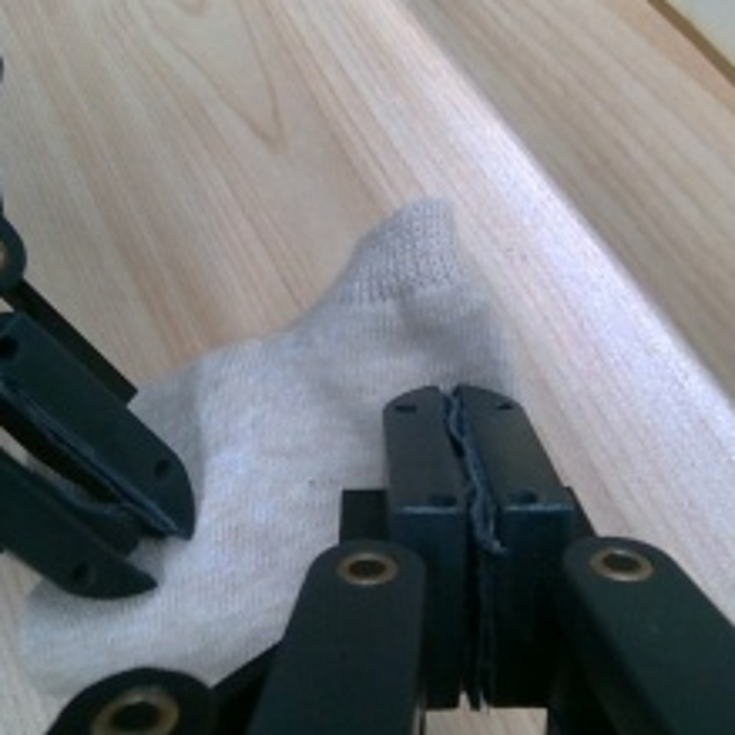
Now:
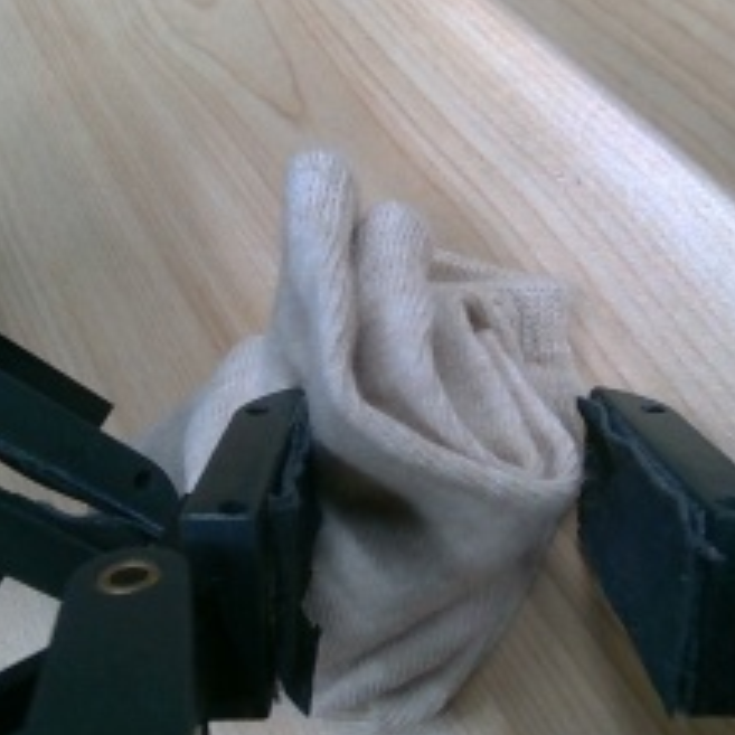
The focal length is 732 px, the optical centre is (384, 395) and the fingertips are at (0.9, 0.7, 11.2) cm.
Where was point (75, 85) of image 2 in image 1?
[40, 52]
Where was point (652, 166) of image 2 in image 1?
[586, 257]
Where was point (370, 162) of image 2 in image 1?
[339, 199]
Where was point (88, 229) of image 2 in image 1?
[38, 201]
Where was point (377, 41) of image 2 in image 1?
[359, 91]
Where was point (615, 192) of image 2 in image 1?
[553, 273]
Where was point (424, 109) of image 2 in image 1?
[395, 162]
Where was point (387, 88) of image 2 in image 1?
[364, 136]
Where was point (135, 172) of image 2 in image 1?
[98, 155]
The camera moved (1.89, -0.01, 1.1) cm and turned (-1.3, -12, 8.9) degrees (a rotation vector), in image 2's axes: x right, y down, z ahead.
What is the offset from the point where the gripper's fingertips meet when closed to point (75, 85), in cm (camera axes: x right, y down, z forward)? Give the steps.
Same point in image 1: (40, 52)
Lens distortion: small
Corrected for the turn = (40, 52) rotated by (1.3, 12, -8.9) degrees = (164, 101)
Disparity in x = 164 - 75 = 89 px
Pixels from centre = 164 - 384 = -220 px
Depth = (focal length * move right - pixels from centre * move ahead) / disparity = (732 * 1.89 - (-220) * 1.1) / 89 = (1383.48 - (-242)) / 89 = 1625.48 / 89 = 18.3 cm
Right of the camera: about -7.8 cm
Down from the camera: about -7.8 cm
From the fingertips = (right, down, depth) - fingertips = (-7.8, -7.8, 18.3) - (0.9, 0.7, 11.2) = (-8.7, -8.5, 7.1) cm
Between the fingers? no
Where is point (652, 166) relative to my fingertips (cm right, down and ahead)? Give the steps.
Same point in image 1: (586, 257)
Lens distortion: small
Corrected for the turn = (586, 257) rotated by (1.3, 12, -8.9) degrees = (736, 183)
Disparity in x = 736 - 652 = 84 px
Pixels from centre = 736 - 384 = 352 px
Depth = (focal length * move right - pixels from centre * move ahead) / disparity = (732 * 1.89 - 352 * 1.1) / 84 = (1383.48 - 387.2) / 84 = 996.28 / 84 = 11.9 cm
Right of the camera = (x - centre x) * depth / focal length = (652 - 384) * 11.9 / 732 = 4.4 cm
Down from the camera = (y - centre y) * depth / focal length = (166 - 395) * 11.9 / 732 = -3.7 cm
From the fingertips = (right, down, depth) - fingertips = (4.4, -3.7, 11.9) - (0.9, 0.7, 11.2) = (3.5, -4.4, 0.7) cm
Between the fingers? no
